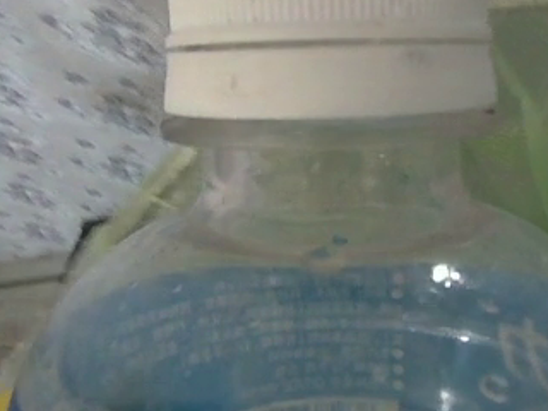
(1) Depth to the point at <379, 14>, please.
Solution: 7.7 cm
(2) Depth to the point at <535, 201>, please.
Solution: 25.8 cm
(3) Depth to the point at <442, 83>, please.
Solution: 8.1 cm
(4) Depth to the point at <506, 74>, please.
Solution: 19.9 cm
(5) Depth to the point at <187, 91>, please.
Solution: 8.6 cm
